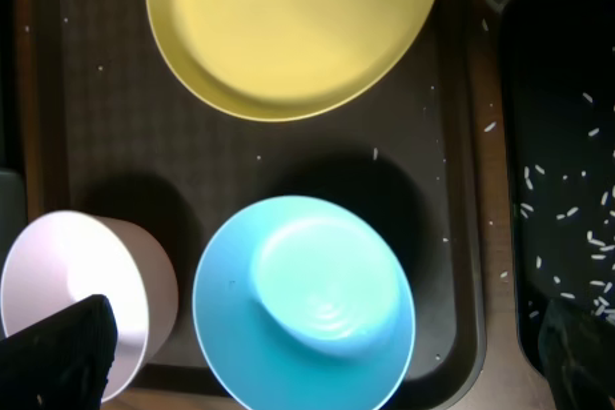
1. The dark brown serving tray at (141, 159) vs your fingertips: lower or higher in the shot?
The dark brown serving tray at (141, 159) is higher in the shot.
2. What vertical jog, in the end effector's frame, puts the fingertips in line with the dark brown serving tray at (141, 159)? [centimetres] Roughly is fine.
Move 4 cm down.
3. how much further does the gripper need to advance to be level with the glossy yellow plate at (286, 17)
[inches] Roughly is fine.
It's 8 in.
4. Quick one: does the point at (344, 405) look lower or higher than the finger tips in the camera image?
The point at (344, 405) is lower in the camera image.
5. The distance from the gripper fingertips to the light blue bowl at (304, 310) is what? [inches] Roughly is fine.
Approximately 7 in.
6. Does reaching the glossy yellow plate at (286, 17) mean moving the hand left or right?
Left, judging by the image.
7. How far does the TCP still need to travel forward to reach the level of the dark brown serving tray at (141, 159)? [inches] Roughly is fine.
About 8 in, forward only.
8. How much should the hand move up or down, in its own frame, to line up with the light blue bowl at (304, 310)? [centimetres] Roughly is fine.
For the arm to point straight at the light blue bowl at (304, 310), its up/down shift in the end effector's frame is 11 cm down.
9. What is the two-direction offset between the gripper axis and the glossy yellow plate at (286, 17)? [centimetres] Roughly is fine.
Move the gripper 2 cm left and 5 cm up.
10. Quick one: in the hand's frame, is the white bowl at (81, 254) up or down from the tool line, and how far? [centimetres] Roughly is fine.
The up/down move of the end effector in its own frame that lines it up with the white bowl at (81, 254) is 10 cm down.
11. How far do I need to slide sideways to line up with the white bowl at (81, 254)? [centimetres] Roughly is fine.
For the white bowl at (81, 254): 17 cm left.
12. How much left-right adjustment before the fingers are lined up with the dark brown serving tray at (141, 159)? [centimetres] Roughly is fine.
Just about 13 cm left.
